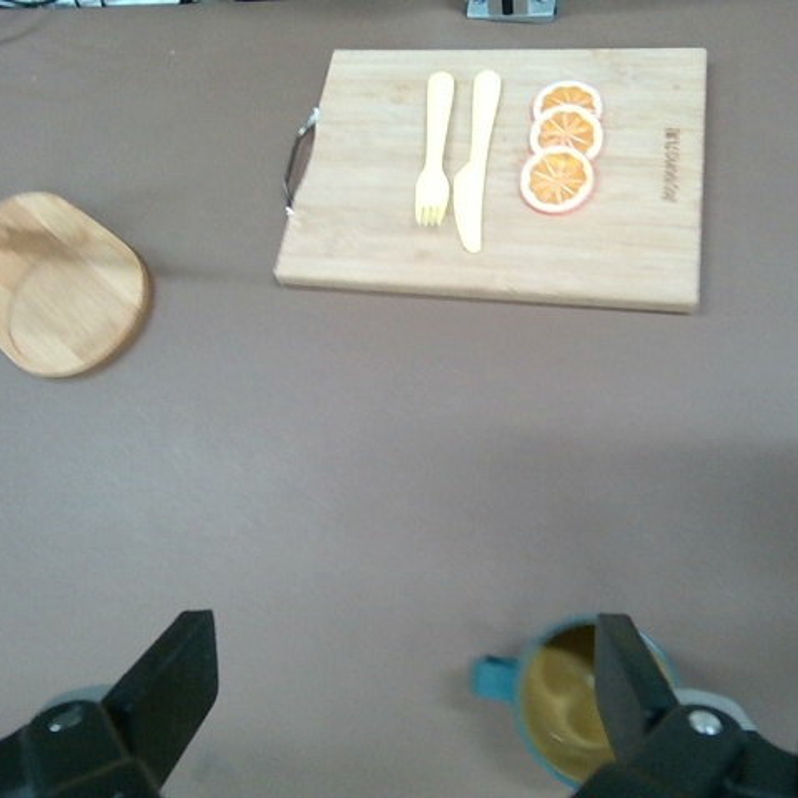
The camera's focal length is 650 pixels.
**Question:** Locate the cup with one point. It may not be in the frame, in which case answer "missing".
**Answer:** (559, 700)

